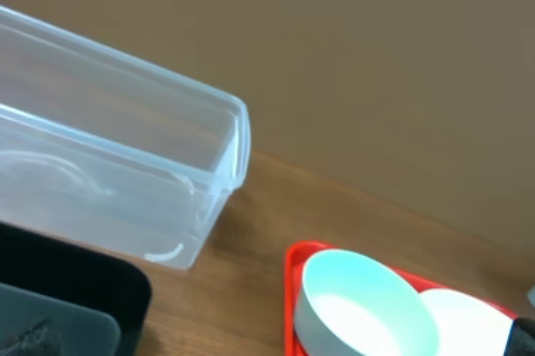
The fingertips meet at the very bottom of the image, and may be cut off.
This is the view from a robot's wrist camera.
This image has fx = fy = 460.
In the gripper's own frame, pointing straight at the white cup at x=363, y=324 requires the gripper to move down.
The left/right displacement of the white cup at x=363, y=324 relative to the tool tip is 0.066 meters to the right.
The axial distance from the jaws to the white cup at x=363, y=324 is 0.229 meters.
